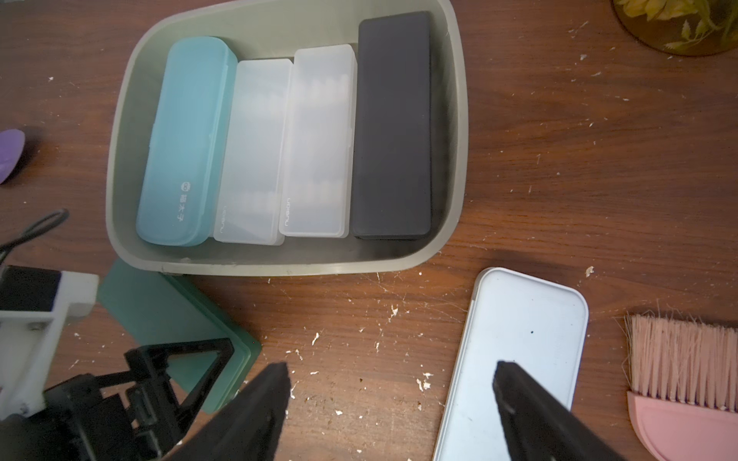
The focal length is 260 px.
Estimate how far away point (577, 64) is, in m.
0.273
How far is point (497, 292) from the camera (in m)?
0.227
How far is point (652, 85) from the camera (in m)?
0.258
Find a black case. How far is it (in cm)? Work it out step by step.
Position in the image: (390, 188)
Edges: (355, 125), (429, 125)
Apparent span = 429 − 355 = 74 px
Physical span ≈ 7.0 cm
Distance = focal length × physical span ÷ apparent span = 260 × 7.0 ÷ 74 = 24.6 cm
